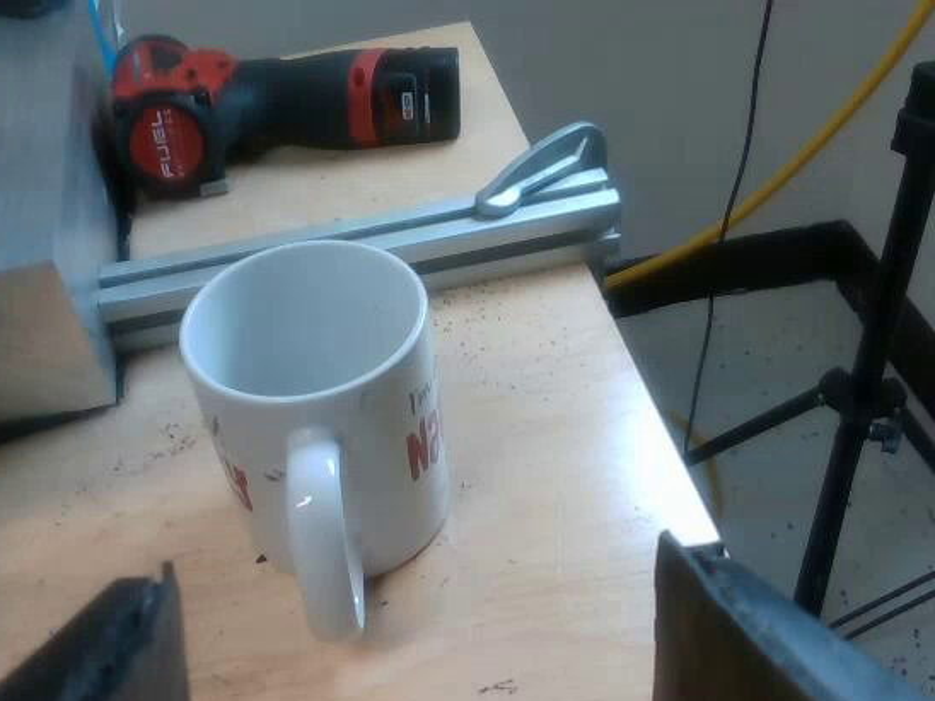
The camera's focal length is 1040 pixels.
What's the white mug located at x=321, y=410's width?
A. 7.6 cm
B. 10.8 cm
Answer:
A
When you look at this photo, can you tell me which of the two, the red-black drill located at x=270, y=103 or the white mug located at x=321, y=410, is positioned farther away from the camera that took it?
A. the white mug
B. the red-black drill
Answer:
B
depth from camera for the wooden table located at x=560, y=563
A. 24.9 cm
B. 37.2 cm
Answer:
B
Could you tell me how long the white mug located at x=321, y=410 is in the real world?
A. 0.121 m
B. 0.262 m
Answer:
A
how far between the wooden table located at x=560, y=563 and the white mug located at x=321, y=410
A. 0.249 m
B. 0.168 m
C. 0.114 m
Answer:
C
